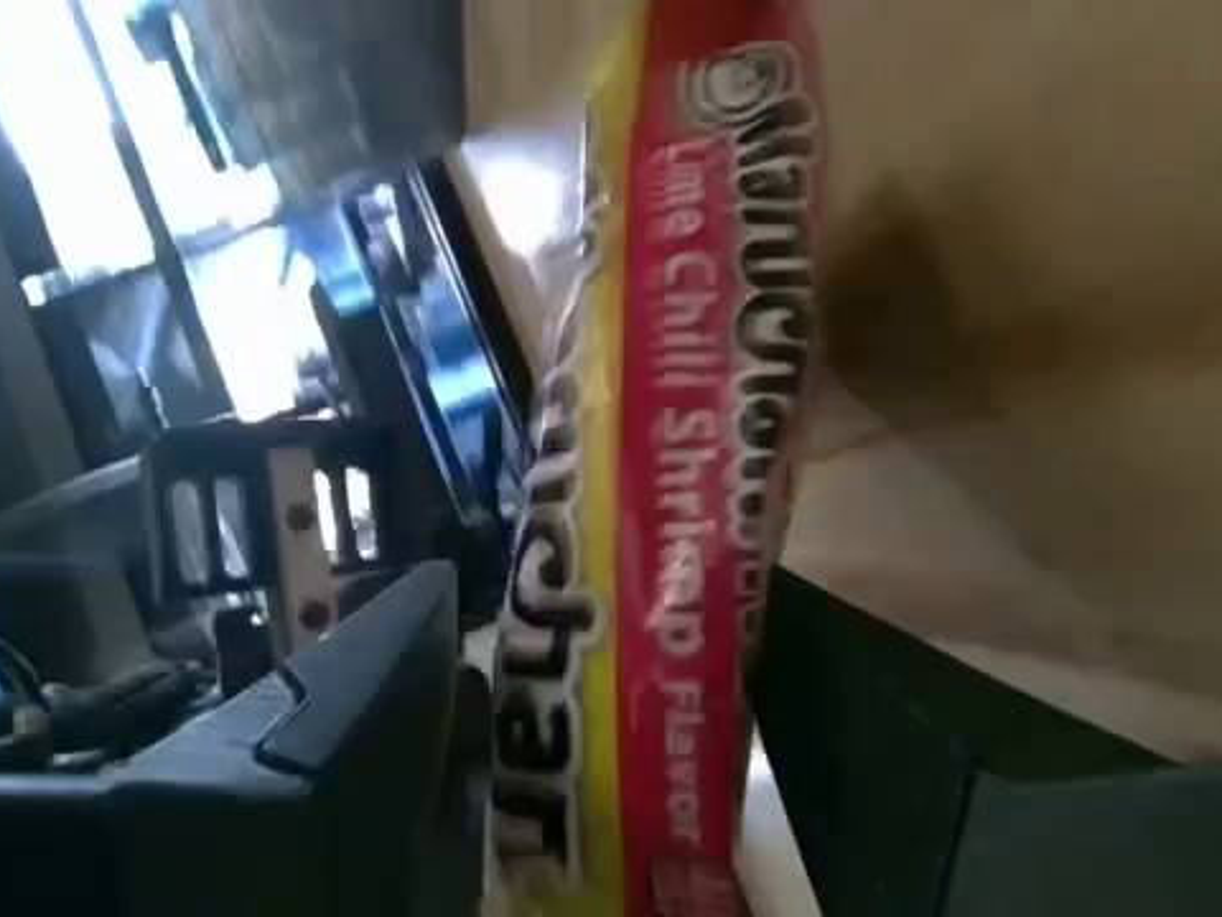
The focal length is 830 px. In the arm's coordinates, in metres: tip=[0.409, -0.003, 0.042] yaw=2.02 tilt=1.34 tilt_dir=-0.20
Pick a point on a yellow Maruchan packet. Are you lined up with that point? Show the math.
Yellow Maruchan packet: at (668, 408)
Going straight down, the gripper lands at: (920, 473)
Gap right in the image ≈ -0.011 m
Gap up in the image ≈ 0.032 m
Image right, in the arm's axes = (cos(yaw), sin(yaw)) = (cos(2.02), sin(2.02)) = (-0.434, 0.901)
Image up, in the arm's axes = (-sin(yaw), cos(yaw)) = (-0.901, -0.434)
Move = gap right × image right + gap up × image up = -0.011 × (-0.434, 0.901) + 0.032 × (-0.901, -0.434) = (-0.024, -0.024) m
Target = tip + move = (0.409, -0.003) + (-0.024, -0.024) = (0.385, -0.027) m
Distance to move = √((-0.024)² + (-0.024)²) = 0.034 m
Lined up (within 0.02 m)? 0.034 ≥ 0.02, so no
